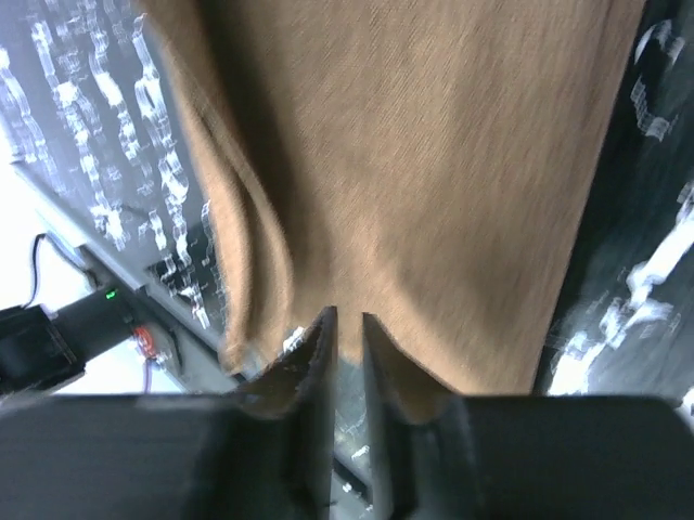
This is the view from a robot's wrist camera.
Check which of the napkin at pixel (434, 163) and pixel (323, 463) is farther from the camera.
the napkin at pixel (434, 163)

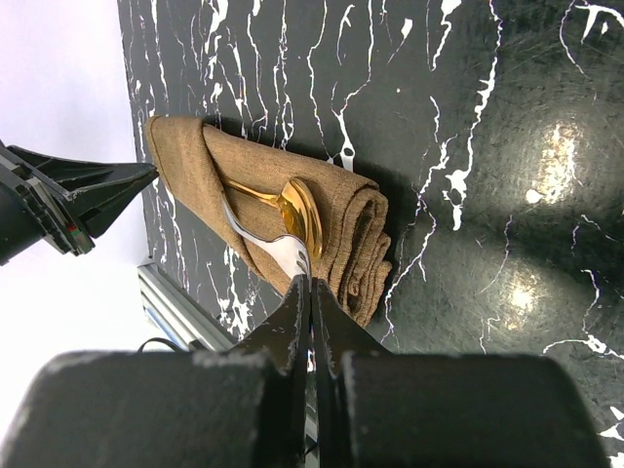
Check which of pixel (543, 305) and the spoon at pixel (294, 214) is farther from the camera.
the spoon at pixel (294, 214)

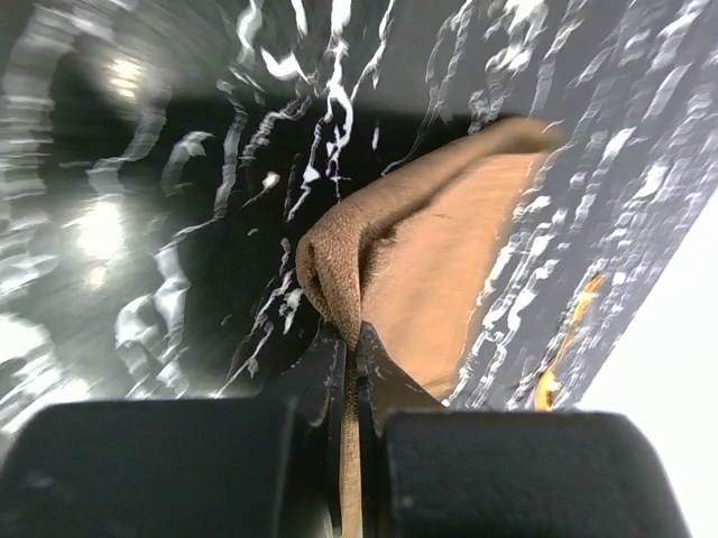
Check which of pixel (365, 168) and the plain olive-brown soft cloth napkin at pixel (449, 257) is farther from the camera.
the plain olive-brown soft cloth napkin at pixel (449, 257)

